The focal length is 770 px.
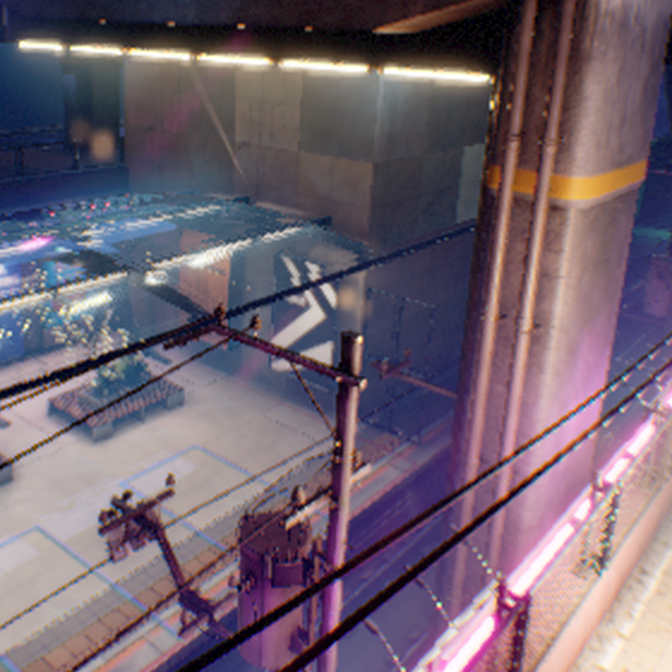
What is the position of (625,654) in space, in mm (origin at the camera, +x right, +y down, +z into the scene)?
(3304, 3632, 10155)

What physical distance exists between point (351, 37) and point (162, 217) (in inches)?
489

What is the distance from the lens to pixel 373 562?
74.8 ft

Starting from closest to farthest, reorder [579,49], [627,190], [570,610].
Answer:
1. [570,610]
2. [579,49]
3. [627,190]

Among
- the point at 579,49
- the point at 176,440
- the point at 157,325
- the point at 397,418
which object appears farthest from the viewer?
the point at 157,325

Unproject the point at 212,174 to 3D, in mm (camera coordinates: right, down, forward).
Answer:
(-4790, -6265, 28376)

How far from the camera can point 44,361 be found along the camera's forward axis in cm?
2964

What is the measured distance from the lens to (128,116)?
30.3 metres

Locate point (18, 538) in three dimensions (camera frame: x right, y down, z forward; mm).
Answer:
(-8350, 5171, 19971)

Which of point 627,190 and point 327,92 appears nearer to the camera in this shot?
point 627,190

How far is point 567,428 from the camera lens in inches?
537

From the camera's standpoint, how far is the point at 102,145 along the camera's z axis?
40233 mm

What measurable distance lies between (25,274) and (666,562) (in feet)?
78.9

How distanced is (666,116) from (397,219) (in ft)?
159

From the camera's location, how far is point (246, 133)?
26874mm

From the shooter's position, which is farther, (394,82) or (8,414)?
(8,414)

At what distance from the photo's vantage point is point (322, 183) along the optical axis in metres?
25.6

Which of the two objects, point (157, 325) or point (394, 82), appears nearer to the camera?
point (394, 82)

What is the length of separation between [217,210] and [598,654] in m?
19.6

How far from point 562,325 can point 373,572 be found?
12.2 m

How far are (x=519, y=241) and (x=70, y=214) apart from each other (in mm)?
17235

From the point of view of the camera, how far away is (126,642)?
1739 centimetres

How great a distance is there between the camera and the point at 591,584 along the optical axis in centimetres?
945
